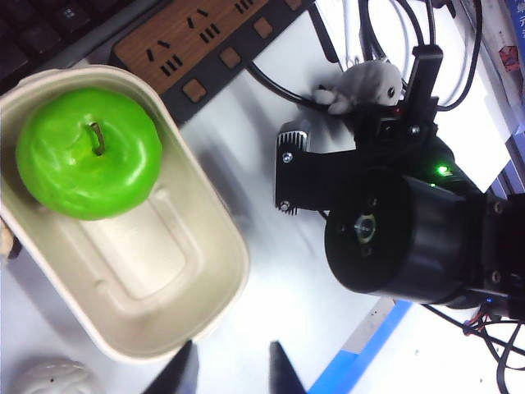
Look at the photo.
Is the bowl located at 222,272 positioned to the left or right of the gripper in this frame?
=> Left
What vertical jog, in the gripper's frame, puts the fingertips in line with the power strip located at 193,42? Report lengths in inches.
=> Up: 1.8 inches
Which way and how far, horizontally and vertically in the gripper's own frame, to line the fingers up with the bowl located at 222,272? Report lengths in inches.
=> Left: 1.1 inches; down: 4.2 inches
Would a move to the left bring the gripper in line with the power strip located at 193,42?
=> Yep
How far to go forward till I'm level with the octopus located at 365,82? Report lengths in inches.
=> 10.7 inches
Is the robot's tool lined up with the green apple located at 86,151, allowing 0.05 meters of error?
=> Nope
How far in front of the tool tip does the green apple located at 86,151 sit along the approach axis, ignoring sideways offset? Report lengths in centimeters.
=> 13.1 centimeters
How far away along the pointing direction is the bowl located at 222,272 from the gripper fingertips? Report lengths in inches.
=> 6.1 inches
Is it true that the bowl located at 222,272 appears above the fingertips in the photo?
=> Yep
